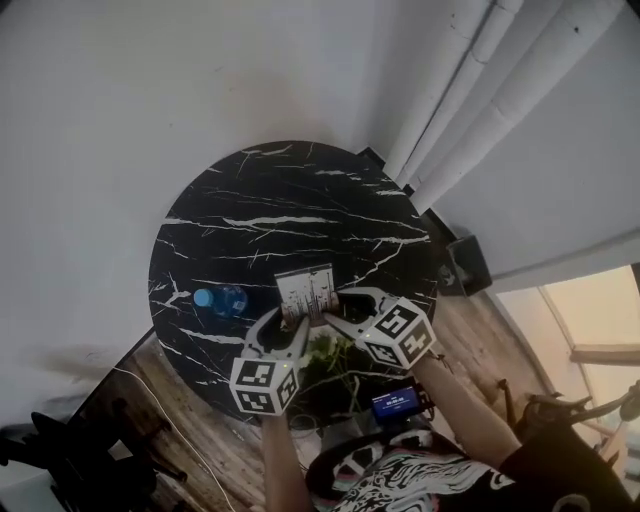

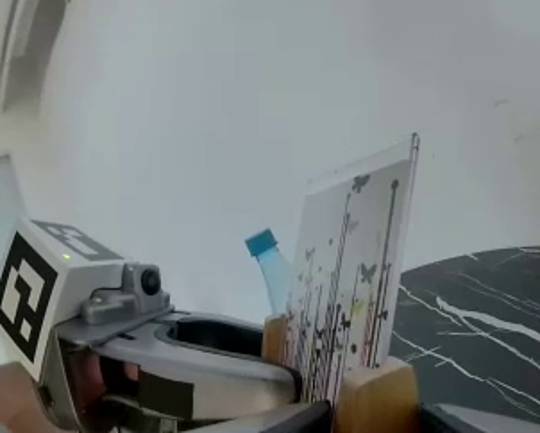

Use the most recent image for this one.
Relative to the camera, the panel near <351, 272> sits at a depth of 4.3 inches.
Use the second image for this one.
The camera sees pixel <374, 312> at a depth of 3.7 inches.
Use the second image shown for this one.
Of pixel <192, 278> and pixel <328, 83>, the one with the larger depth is pixel <192, 278>.
